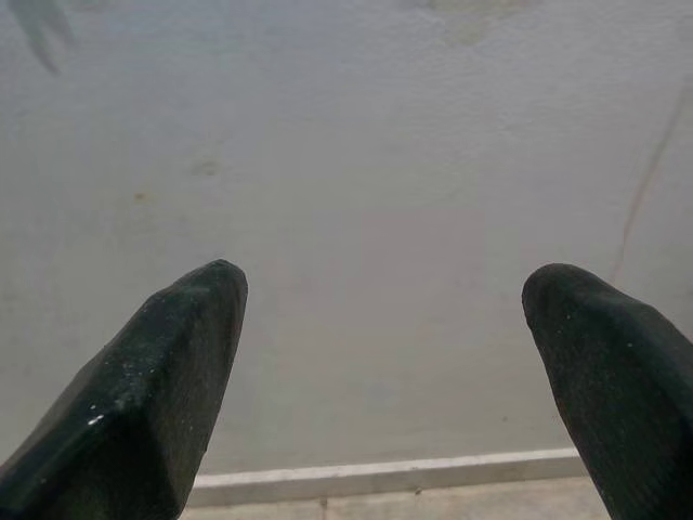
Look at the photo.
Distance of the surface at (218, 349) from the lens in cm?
approx. 8.2 cm
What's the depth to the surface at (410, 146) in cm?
approx. 45.3 cm
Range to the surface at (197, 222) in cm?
approx. 48.7 cm
